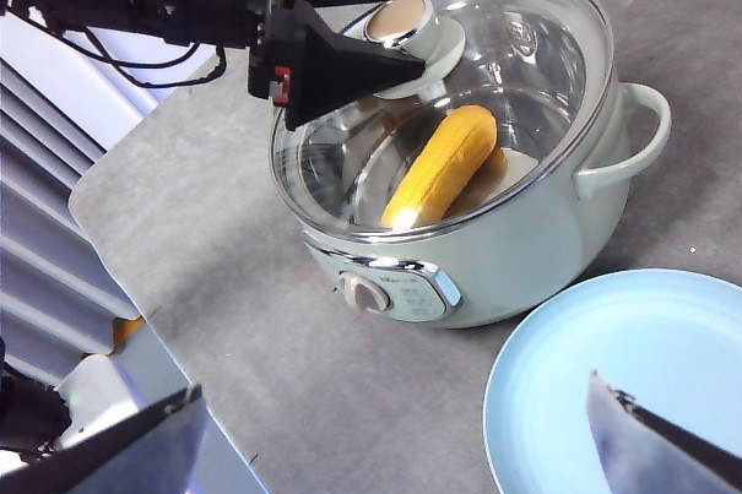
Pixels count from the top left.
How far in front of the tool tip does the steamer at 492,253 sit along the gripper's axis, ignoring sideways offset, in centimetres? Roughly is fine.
I'd say 20 cm.
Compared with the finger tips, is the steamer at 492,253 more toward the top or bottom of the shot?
The steamer at 492,253 is nearer the top of the shot than the finger tips.
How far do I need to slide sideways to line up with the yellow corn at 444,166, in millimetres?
I'd say 32 mm to the right.
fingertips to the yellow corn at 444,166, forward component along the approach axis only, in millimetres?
I'd say 300 mm.
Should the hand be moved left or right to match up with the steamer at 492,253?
I'd say right.
